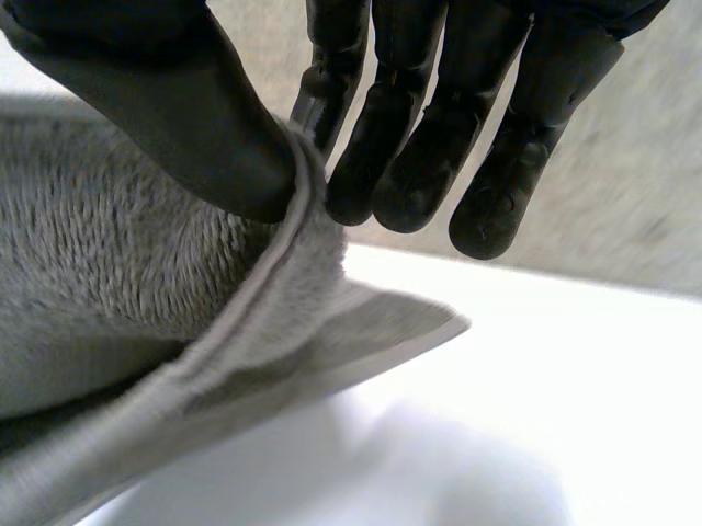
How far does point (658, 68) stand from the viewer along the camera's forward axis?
0.436 meters

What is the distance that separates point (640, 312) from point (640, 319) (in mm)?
16

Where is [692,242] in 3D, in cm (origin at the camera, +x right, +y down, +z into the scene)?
(37.3, -1.8, 46.2)

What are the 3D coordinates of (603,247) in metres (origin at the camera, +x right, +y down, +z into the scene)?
(0.302, -0.014, 0.505)

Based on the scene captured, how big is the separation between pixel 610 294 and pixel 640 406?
0.205 metres

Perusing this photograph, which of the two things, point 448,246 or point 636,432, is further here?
point 448,246

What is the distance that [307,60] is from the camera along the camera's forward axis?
621mm

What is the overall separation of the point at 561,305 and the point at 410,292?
0.163 m

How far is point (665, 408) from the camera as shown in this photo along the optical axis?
31.2 centimetres

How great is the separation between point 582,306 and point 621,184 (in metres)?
0.147

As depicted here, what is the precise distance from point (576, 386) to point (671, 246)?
25.5 centimetres

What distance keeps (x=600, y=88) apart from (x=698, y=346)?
279 mm

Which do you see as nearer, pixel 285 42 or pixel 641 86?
pixel 641 86

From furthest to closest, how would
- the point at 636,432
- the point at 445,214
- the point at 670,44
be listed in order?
the point at 445,214, the point at 670,44, the point at 636,432

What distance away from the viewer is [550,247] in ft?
1.751

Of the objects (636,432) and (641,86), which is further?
(641,86)

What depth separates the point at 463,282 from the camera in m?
0.529

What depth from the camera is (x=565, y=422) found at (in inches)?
11.81

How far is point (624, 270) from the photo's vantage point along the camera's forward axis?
19.73 inches

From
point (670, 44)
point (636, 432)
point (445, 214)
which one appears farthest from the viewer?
point (445, 214)

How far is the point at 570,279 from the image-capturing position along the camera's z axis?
0.524 metres

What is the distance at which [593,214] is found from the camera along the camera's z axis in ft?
1.642

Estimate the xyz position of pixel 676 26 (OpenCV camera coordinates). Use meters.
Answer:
(0.323, -0.229, 0.421)
